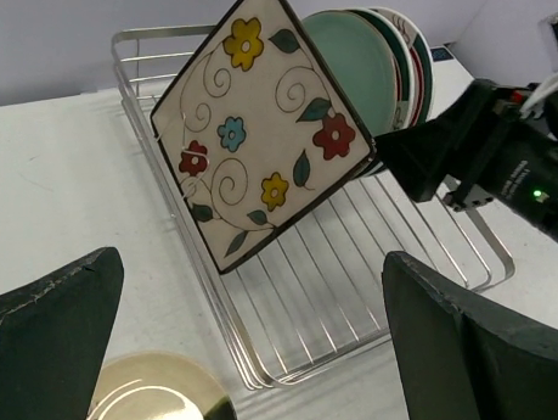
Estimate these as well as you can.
From the viewpoint, the spot at (505, 94) is farther than the spot at (72, 319) by approximately 21 cm.
The spot at (344, 126) appears at a camera distance of 39 cm.
The real-world distance between the spot at (377, 340) and the spot at (407, 286) is approximately 39 cm.
Of the spot at (407, 286) and the spot at (69, 200), the lower depth value goes to the spot at (407, 286).
From the lens, the spot at (377, 340) is about 49 cm away.
